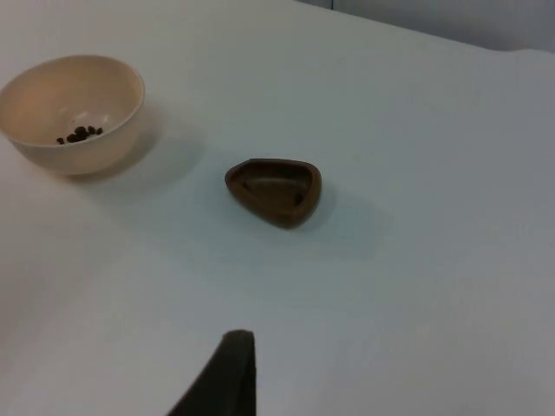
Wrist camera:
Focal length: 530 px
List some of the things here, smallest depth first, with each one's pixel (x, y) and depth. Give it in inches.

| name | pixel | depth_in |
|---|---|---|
| brown wooden bowl | [284, 193] | 20.2 |
| beige bowl | [45, 102] | 22.4 |
| dark brown bean | [81, 131] | 22.9 |

